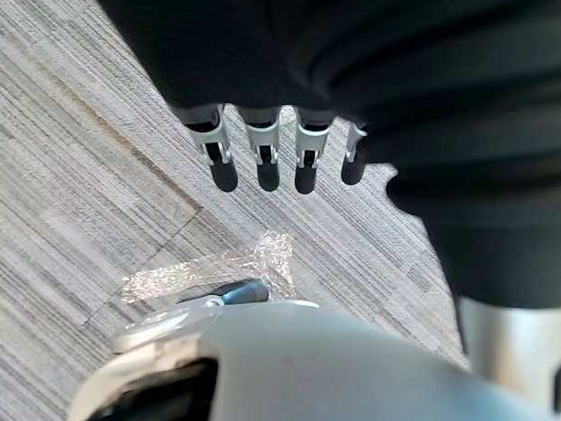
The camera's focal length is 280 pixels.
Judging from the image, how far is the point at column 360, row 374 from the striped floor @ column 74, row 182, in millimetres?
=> about 591 mm
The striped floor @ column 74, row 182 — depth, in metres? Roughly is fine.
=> about 0.51 m
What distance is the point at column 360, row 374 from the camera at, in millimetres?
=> about 73 mm
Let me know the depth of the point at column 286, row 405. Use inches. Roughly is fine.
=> about 3 in
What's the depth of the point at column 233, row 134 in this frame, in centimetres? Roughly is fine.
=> about 55 cm
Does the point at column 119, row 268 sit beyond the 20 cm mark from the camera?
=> yes
